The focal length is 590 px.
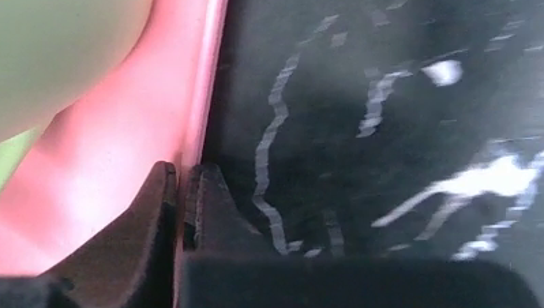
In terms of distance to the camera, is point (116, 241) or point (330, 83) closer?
point (116, 241)

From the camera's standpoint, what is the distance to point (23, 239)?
178 millimetres

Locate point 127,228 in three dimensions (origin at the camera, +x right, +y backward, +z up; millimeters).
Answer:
(-24, -97, -12)

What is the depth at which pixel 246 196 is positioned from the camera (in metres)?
0.15

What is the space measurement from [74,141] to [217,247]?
9.1 centimetres

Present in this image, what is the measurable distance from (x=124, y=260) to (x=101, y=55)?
2.48 inches

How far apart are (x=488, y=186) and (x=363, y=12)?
4.8 cm

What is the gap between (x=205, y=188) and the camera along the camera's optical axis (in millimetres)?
121

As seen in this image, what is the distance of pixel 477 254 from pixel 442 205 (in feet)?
0.04

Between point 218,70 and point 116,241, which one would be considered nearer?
point 116,241

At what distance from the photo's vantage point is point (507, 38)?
0.423ft

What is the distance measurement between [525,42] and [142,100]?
9.3 centimetres

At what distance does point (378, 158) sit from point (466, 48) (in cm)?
3.2

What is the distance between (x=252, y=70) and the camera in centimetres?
14.6

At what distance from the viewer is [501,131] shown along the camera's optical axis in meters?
0.13

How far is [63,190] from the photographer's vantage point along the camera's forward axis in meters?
0.17

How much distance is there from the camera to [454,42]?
132 millimetres

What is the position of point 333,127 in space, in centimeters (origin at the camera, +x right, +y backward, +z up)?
(1.4, -14.4, 0.7)

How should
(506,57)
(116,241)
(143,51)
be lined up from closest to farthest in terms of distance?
1. (116,241)
2. (506,57)
3. (143,51)

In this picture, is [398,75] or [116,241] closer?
[116,241]

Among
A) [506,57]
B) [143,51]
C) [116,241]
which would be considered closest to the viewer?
[116,241]

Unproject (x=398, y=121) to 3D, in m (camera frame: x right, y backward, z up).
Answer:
(0.029, -0.139, 0.008)

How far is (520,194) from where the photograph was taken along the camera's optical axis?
13.5 centimetres
